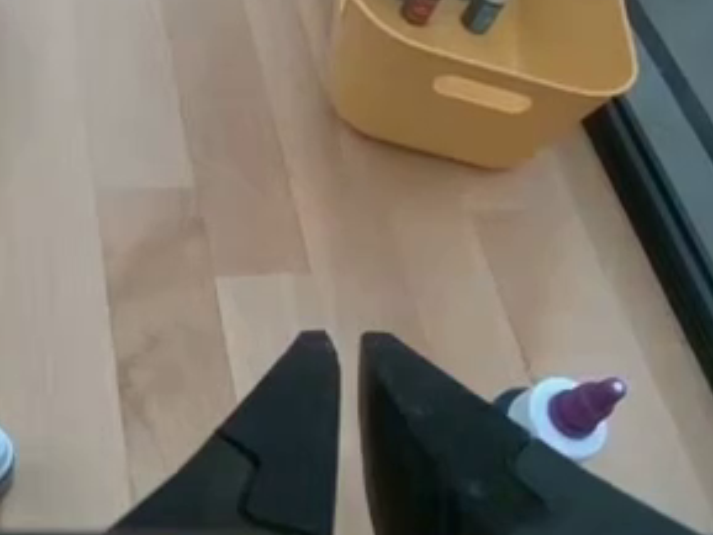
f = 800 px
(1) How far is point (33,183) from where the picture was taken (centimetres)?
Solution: Around 34.1 centimetres.
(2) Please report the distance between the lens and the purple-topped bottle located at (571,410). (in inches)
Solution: Around 10.4 inches.
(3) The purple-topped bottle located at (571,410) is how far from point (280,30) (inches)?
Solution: Around 10.9 inches.
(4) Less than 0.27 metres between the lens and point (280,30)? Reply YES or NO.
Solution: NO.
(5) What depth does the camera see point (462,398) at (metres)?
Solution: Around 0.086 metres.
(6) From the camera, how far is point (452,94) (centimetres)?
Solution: Around 38.5 centimetres.
